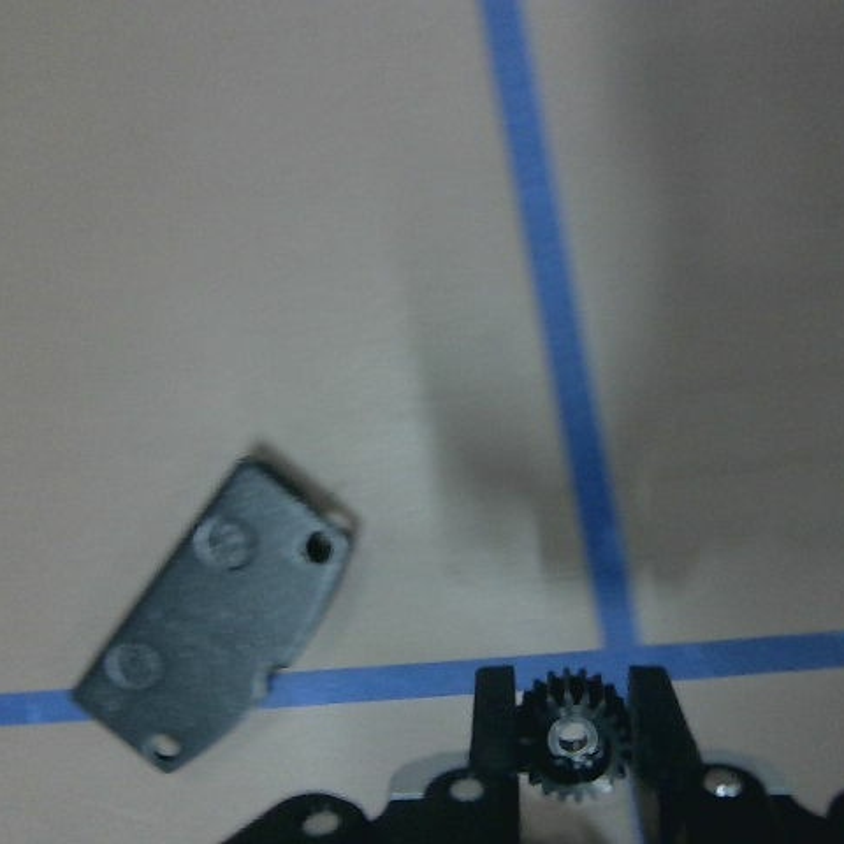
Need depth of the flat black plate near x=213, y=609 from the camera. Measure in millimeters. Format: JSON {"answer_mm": 218}
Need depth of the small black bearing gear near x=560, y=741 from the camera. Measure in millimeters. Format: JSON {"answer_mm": 151}
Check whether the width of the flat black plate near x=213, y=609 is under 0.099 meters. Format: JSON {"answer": true}
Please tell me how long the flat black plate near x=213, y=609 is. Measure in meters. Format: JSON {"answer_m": 0.091}
